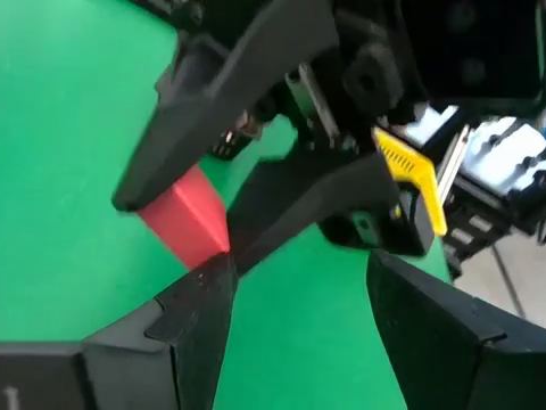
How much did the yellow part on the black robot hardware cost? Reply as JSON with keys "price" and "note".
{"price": null, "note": "can't tell the price from the photo"}
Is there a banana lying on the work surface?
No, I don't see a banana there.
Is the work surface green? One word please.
Yes
How far back from the lens is the spot at pixel (521, 230)?
72.1 centimeters
Next, the distance between the spot at pixel (313, 345) and the red block at (188, 216).
23.6 centimeters
